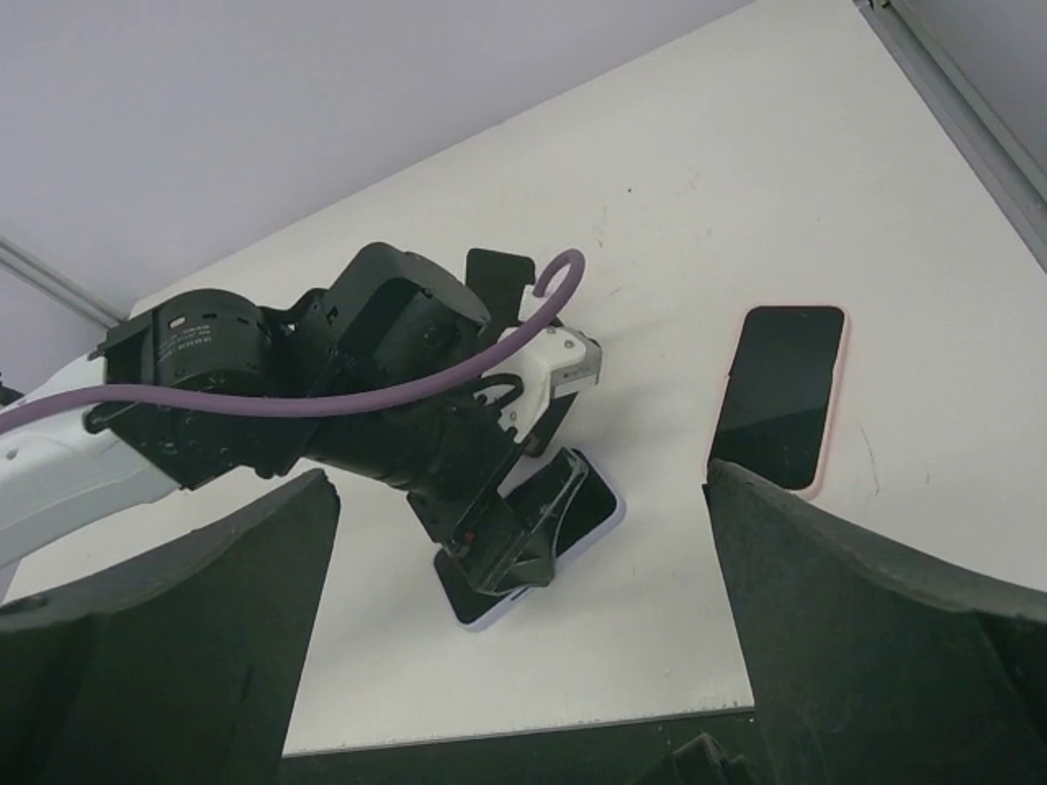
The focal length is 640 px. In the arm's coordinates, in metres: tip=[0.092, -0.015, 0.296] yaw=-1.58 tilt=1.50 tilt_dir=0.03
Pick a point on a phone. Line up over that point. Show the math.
Phone: at (782, 383)
Going straight down, the gripper lands at: (743, 690)
Error right in the image: about 0.063 m
Error up in the image: about 0.192 m
Image right, in the arm's axes = (cos(yaw), sin(yaw)) = (cos(-1.58), sin(-1.58)) = (-0.009, -1.000)
Image up, in the arm's axes = (-sin(yaw), cos(yaw)) = (1.000, -0.009)
Move = error right * image right + error up * image up = 0.063 * (-0.009, -1.000) + 0.192 * (1.000, -0.009) = (0.191, -0.065) m
New position = tip + move = (0.092, -0.015) + (0.191, -0.065) = (0.283, -0.080) m
Length of the move = sqrt(0.191^2 + (-0.065)^2) = 0.202 m
Lined up before the move (within 0.02 m)? 0.202 >= 0.02, so no
